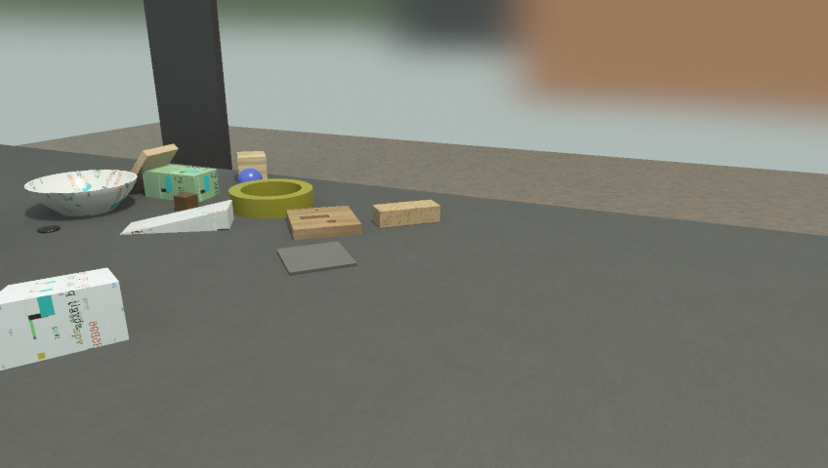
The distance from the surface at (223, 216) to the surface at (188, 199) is 92 millimeters.
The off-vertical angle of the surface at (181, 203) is 1°.
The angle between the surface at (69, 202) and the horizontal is 54°.
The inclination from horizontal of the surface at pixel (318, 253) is 0°.
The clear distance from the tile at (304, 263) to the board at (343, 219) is 24 millimeters.
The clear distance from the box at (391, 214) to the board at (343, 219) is 23 millimeters.
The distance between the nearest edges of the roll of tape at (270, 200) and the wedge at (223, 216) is 11 millimeters.
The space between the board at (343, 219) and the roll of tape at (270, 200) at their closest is 10 millimeters.
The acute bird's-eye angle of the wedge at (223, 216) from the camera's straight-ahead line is 79°.
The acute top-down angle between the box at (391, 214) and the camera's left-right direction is 22°.
